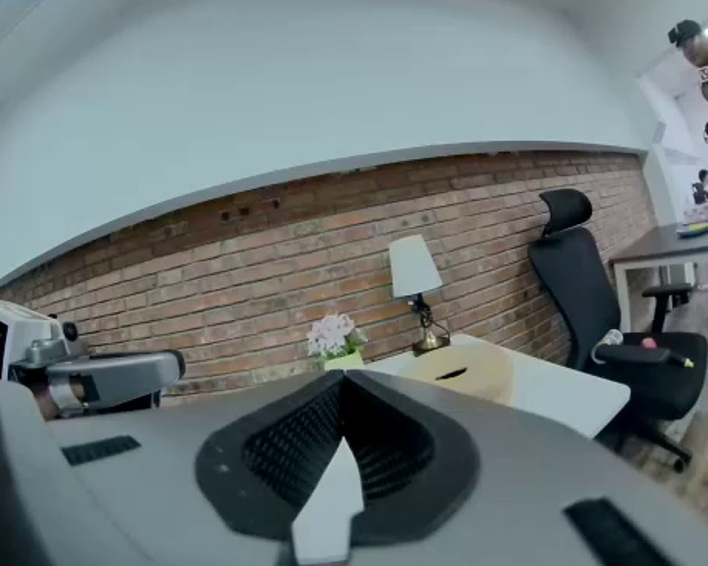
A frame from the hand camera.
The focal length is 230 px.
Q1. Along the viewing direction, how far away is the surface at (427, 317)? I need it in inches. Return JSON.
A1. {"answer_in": 29.9}

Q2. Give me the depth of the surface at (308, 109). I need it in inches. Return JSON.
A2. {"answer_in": 26.0}

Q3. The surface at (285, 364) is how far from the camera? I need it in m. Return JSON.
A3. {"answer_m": 0.788}

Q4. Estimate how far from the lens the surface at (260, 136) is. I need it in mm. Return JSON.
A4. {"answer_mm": 639}

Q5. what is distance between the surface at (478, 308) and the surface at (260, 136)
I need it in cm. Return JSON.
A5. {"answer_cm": 102.2}

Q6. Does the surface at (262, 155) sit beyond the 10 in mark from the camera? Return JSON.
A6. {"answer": true}

